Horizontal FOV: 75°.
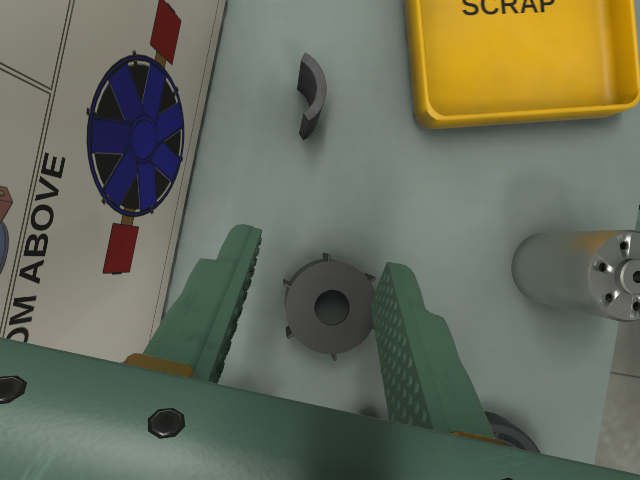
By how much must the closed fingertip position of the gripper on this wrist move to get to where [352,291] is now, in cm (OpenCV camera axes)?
(1.7, 1.6, 5.7)

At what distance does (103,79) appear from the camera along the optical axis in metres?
0.146

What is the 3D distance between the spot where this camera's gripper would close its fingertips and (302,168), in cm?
9.4

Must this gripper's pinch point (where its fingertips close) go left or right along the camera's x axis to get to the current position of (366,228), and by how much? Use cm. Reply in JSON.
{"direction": "right", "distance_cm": 2.7}

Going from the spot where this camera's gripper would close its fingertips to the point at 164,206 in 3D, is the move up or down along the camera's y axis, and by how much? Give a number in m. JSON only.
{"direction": "up", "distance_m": 0.027}

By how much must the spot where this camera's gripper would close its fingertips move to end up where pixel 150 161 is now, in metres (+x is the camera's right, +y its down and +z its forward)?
(-0.074, -0.045, 0.031)

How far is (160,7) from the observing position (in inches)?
6.68

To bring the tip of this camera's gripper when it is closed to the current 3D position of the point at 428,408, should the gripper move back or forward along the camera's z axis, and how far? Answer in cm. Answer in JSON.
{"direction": "back", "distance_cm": 6.3}

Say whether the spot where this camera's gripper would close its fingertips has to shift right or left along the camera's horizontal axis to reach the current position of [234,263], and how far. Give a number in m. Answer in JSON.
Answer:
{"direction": "left", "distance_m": 0.024}

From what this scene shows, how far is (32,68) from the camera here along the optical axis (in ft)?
0.390

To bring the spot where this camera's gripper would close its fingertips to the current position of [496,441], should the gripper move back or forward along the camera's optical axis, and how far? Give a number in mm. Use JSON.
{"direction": "back", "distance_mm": 69}

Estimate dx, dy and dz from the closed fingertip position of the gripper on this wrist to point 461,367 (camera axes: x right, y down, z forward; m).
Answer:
(0.036, 0.022, -0.048)

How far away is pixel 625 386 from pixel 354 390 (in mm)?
1216

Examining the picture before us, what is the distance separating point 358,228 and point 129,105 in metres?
0.129

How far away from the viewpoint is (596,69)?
0.245 m

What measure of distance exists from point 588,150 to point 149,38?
0.246 m

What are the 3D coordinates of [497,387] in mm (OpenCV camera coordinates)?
(104, 87, 243)

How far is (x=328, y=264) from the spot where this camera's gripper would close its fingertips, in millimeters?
56

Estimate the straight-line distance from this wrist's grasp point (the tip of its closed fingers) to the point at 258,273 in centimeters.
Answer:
8.3

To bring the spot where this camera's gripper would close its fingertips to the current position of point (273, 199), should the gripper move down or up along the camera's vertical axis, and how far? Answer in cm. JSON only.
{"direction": "up", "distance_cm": 3.3}
